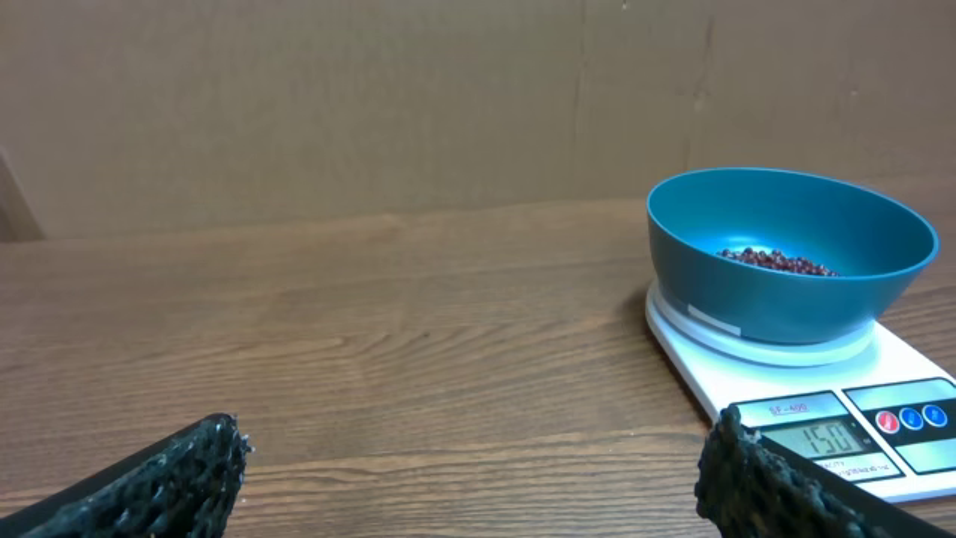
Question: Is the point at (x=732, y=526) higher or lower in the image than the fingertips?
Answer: Lower.

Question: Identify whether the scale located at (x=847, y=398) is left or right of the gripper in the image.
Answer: Right.

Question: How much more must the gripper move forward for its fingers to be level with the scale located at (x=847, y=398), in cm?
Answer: 15.4 centimetres.

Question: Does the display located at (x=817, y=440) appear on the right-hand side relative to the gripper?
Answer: Yes.

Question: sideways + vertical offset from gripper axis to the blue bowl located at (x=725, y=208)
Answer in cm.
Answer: Right: 20.3 centimetres / down: 5.8 centimetres.

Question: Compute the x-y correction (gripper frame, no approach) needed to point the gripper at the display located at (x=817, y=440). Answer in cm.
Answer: Right: 18.8 centimetres / down: 13.0 centimetres.

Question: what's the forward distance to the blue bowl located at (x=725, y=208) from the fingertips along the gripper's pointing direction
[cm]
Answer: 31.2 centimetres.

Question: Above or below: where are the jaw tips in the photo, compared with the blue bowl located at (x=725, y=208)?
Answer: Below.

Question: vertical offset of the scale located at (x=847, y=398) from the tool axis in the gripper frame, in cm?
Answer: Down: 12.3 centimetres.

